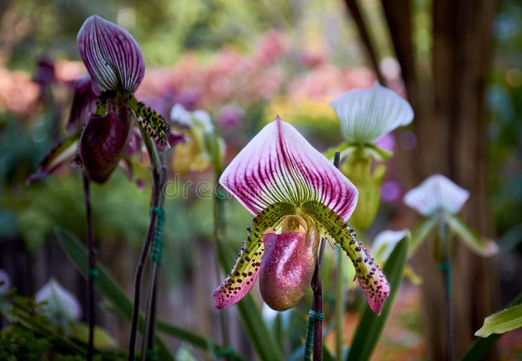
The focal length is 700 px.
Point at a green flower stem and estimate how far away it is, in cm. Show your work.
Pixel: (149, 234)
Edges: (132, 360), (143, 129)
Size in the image = √((143 − 132)² + (360 − 129)²) = 231 px
Real size ≈ 12.9 cm
Depth = focal length × real size ÷ size in the image = 700 × 12.9 ÷ 231 = 39.1 cm
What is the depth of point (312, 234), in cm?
35.2
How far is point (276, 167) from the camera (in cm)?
34.2
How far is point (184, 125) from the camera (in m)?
0.518
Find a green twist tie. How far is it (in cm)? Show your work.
Pixel: (158, 234)
Edges: (157, 264), (159, 207)
Size in the image = √((159 − 157)² + (264 − 207)²) = 57 px
Real size ≈ 3.3 cm
Depth = focal length × real size ÷ size in the image = 700 × 3.3 ÷ 57 = 40.5 cm
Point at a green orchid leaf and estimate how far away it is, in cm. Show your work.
Pixel: (120, 296)
Edges: (56, 236), (243, 358)
Size in the image = √((243 − 56)² + (358 − 236)²) = 223 px
Real size ≈ 15.4 cm
Depth = focal length × real size ÷ size in the image = 700 × 15.4 ÷ 223 = 48.3 cm
